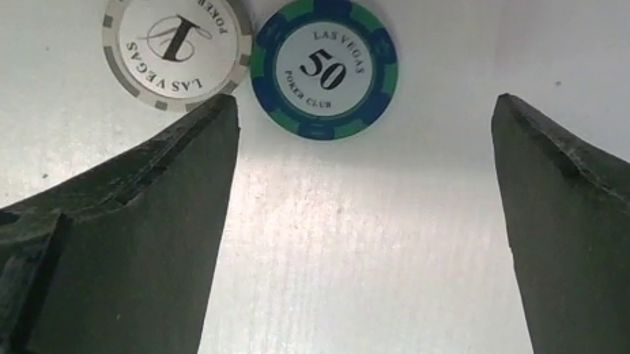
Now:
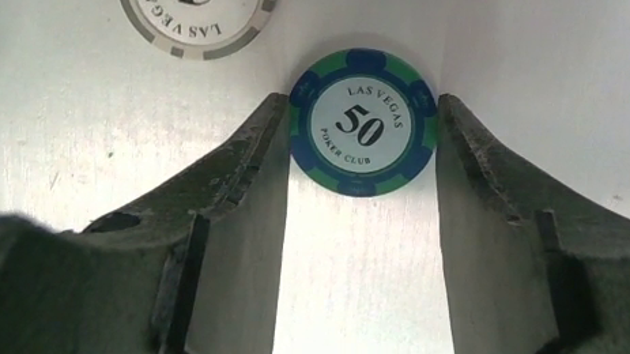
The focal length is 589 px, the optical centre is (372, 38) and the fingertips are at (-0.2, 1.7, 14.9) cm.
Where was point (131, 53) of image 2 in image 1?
[68, 82]
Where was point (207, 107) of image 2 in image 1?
[140, 133]
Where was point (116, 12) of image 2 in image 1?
[55, 43]
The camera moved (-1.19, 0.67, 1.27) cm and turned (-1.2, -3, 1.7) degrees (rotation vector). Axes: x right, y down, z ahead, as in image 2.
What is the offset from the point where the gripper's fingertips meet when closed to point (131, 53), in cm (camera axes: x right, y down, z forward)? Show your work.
Same point in image 1: (68, 82)
Lens distortion: small
Corrected for the turn = (68, 82) rotated by (1.2, 3, -1.7) degrees = (108, 77)
Shift in y = 77 - 53 = 24 px
Pixels from centre = 77 - 38 = 39 px
Depth = (focal length · move down - pixels from centre · move ahead) / shift = (589 · 0.67 - 39 · 1.27) / 24 = (394.63 - 49.53) / 24 = 345.1 / 24 = 14.4 cm
Right of the camera = (x - centre x) · depth / focal length = (131 - 372) · 14.4 / 589 = -5.9 cm
Down from the camera = (y - centre y) · depth / focal length = (53 - 38) · 14.4 / 589 = 0.4 cm
From the fingertips = (right, down, depth) - fingertips = (-5.9, 0.4, 14.4) - (-0.2, 1.7, 14.9) = (-5.7, -1.3, -0.5) cm
Is that point where the fingertips would close? no
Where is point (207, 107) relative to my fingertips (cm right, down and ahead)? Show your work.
Same point in image 1: (140, 133)
Lens distortion: small
Corrected for the turn = (140, 133) rotated by (1.2, 3, -1.7) degrees = (178, 125)
Shift in x = 178 - 207 = -29 px
Pixels from centre = 178 - 372 = -194 px
Depth = (focal length · move right - pixels from centre · move ahead) / shift = (589 · (-1.19) - (-194) · 1.27) / (-29) = (-700.91 - (-246.38)) / (-29) = -454.53 / (-29) = 15.7 cm
Right of the camera = (x - centre x) · depth / focal length = (207 - 372) · 15.7 / 589 = -4.4 cm
Down from the camera = (y - centre y) · depth / focal length = (107 - 38) · 15.7 / 589 = 1.8 cm
From the fingertips = (right, down, depth) - fingertips = (-4.4, 1.8, 15.7) - (-0.2, 1.7, 14.9) = (-4.2, 0.1, 0.8) cm
Is that point where the fingertips would close? maybe
